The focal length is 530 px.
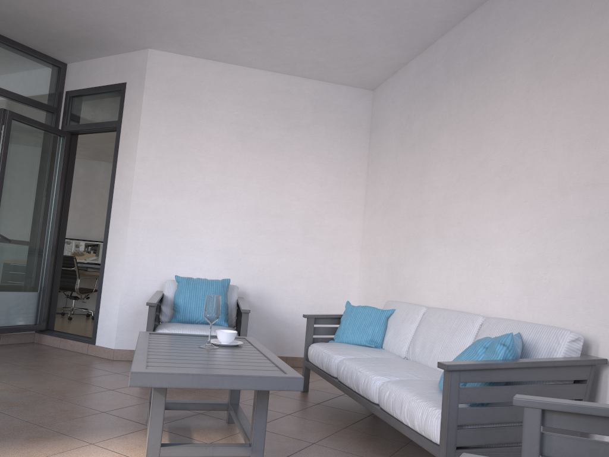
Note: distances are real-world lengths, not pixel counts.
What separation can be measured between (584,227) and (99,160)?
27.9 ft

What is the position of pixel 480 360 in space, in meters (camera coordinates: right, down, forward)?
(0.75, 0.56, 2.25)

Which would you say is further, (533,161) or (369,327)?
(369,327)

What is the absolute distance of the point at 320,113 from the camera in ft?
17.7

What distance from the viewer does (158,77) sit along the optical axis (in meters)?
4.99

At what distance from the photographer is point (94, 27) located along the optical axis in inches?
182

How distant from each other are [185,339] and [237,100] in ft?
9.23

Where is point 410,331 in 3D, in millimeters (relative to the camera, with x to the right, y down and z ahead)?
(737, 720, 3681)

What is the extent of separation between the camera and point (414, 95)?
4.61m

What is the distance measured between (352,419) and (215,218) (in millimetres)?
2403

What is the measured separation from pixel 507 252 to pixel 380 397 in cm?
118

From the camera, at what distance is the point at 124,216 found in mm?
4871

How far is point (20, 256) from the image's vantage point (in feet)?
16.3

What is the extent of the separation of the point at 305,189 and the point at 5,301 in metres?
2.99

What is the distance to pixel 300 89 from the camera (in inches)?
211

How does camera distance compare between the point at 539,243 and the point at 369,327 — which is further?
the point at 369,327

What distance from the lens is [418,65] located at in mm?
4601

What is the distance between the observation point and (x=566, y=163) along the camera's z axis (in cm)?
277

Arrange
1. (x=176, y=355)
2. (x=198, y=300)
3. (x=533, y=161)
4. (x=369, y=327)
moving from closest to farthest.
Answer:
1. (x=176, y=355)
2. (x=533, y=161)
3. (x=369, y=327)
4. (x=198, y=300)

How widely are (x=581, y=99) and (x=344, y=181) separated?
2900 mm

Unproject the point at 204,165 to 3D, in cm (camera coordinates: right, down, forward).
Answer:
(-95, -61, 505)

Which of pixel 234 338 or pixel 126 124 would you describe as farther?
pixel 126 124

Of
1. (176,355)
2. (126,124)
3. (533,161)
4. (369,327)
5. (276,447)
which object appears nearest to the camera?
(176,355)
